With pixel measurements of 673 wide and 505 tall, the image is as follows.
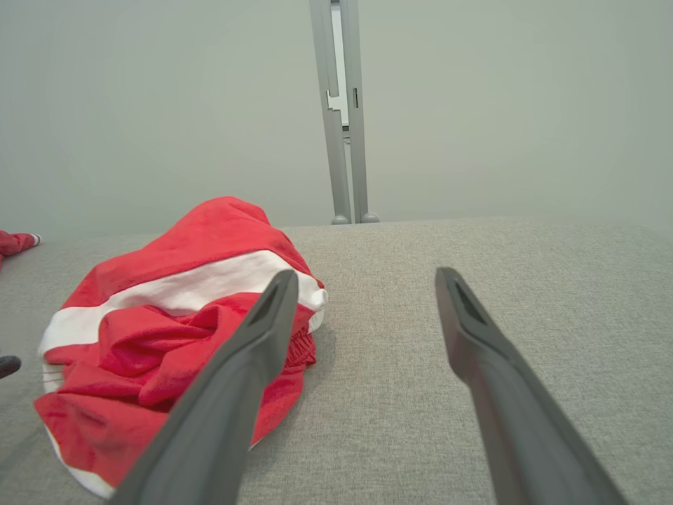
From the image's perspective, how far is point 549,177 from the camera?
71.0cm

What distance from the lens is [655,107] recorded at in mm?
620

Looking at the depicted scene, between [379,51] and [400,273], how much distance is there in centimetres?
48.5

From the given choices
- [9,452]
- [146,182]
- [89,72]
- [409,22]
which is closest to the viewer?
[9,452]

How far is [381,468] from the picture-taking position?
18.5cm

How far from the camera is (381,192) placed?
76.2 centimetres

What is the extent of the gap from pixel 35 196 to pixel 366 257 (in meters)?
0.88

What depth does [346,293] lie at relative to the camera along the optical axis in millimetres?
315

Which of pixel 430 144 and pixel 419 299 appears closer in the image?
pixel 419 299

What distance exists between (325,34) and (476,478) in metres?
0.69

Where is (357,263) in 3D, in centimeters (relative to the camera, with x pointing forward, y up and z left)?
(36.0, -1.2, -2.2)

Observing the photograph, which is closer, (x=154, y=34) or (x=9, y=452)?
(x=9, y=452)

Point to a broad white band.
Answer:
[188,289]

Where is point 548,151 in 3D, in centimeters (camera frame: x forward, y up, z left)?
(68.5, 20.9, -43.7)

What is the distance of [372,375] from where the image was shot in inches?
9.24

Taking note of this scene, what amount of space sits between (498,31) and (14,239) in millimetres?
827

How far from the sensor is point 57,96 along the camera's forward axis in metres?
0.70

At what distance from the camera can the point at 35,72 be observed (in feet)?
2.24
